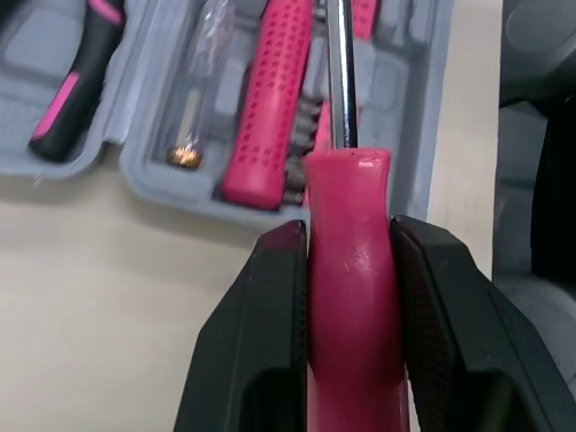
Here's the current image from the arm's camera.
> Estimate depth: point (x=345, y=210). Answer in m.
0.087 meters
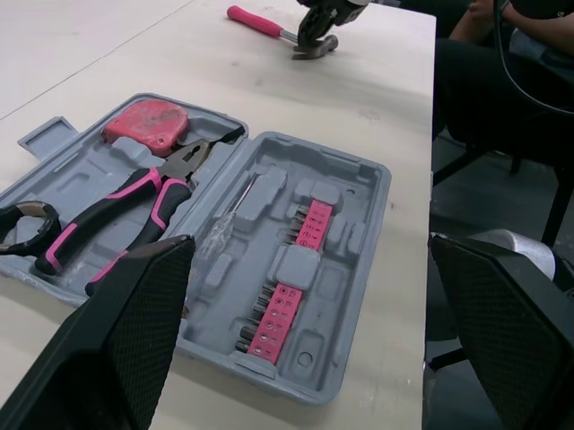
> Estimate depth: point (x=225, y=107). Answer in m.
0.356 meters
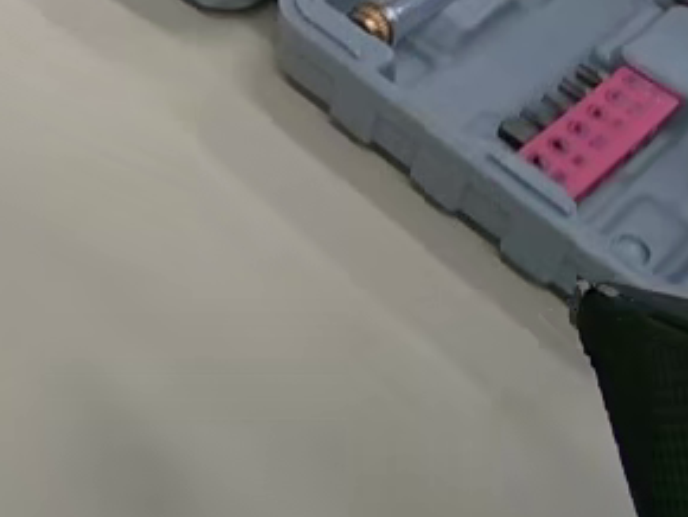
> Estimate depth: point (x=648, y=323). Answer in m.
0.093 meters
